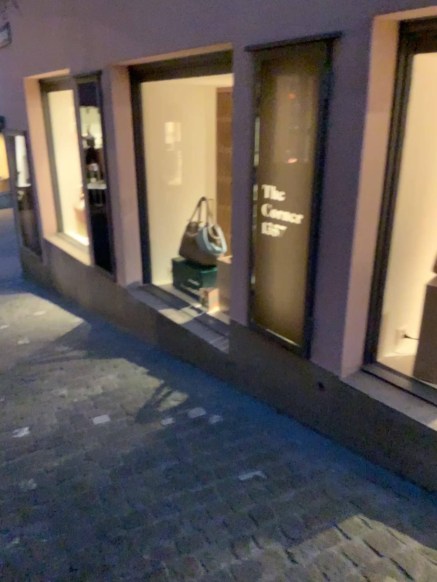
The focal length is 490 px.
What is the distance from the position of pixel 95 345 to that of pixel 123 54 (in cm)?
216

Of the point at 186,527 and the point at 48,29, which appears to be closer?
the point at 186,527

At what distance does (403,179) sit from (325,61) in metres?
0.68

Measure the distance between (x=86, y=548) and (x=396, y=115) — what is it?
2.09 metres

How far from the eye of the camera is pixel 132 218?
4.01m

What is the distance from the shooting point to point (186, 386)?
3.04 meters

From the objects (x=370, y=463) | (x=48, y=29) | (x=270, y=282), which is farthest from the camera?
(x=48, y=29)

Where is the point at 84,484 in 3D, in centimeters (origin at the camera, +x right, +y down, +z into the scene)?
(-58, 87, 213)

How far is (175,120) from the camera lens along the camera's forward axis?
4.03 metres

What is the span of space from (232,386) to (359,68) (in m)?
1.88

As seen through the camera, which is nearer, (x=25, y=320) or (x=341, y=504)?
(x=341, y=504)

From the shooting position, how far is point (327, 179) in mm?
2027

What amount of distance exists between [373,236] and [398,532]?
1.17 metres

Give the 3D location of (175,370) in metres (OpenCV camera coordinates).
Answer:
(-0.29, 0.59, 3.32)

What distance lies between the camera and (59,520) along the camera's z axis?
192 centimetres

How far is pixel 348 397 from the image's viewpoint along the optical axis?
2209 mm

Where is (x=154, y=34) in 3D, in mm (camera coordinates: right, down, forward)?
(-374, -1495, 2908)

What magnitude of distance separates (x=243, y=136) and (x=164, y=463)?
161 centimetres

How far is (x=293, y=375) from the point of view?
249cm

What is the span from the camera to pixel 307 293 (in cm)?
227

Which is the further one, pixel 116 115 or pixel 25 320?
pixel 25 320

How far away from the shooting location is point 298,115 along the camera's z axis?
209 cm

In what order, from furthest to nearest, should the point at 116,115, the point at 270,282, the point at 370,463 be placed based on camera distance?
the point at 116,115 > the point at 270,282 > the point at 370,463
